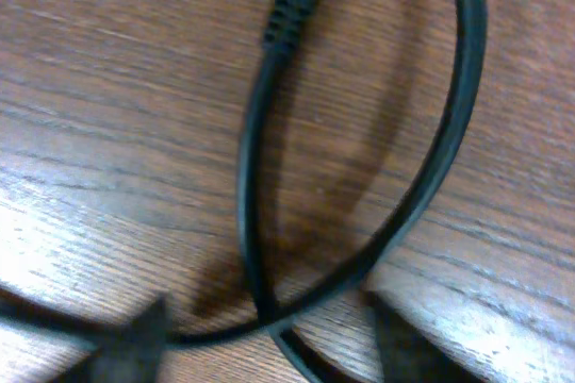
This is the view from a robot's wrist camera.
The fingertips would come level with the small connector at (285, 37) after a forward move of 0.9 inches.
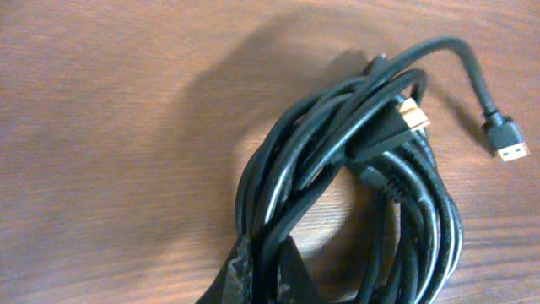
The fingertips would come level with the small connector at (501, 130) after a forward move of 3.7 inches.
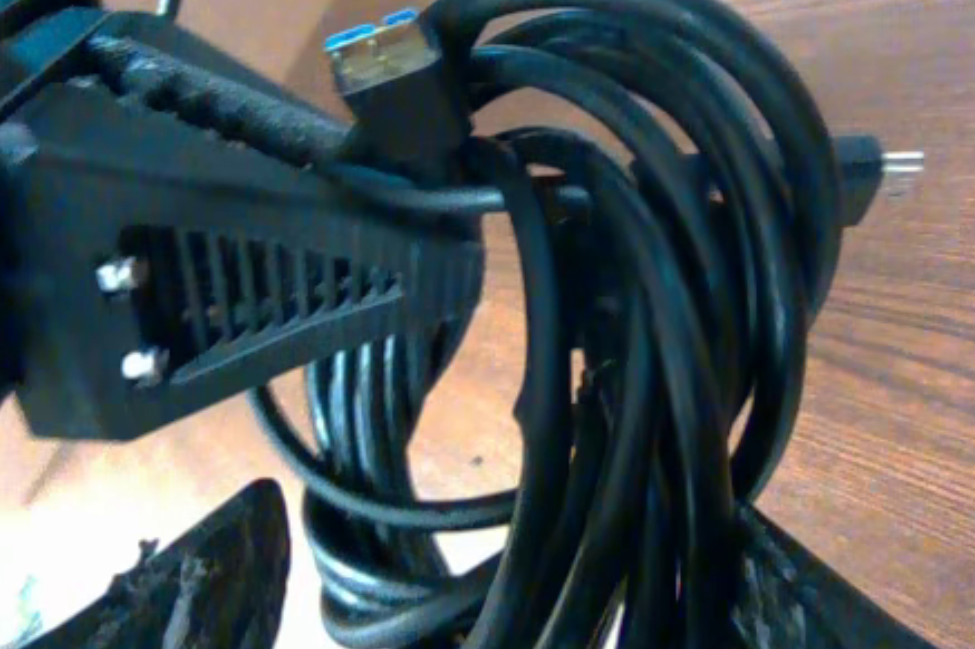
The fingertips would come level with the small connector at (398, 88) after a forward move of 1.4 inches.
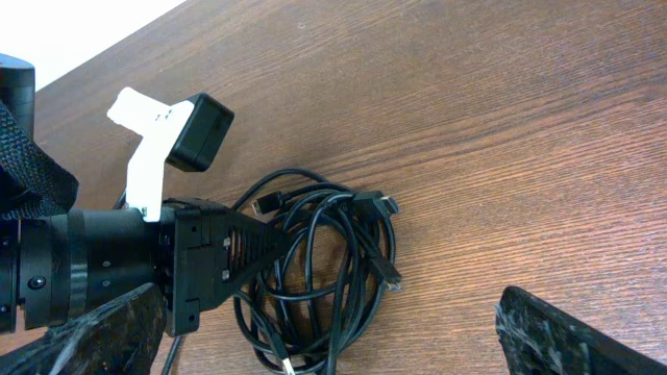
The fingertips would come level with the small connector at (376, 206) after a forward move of 5.4 inches.
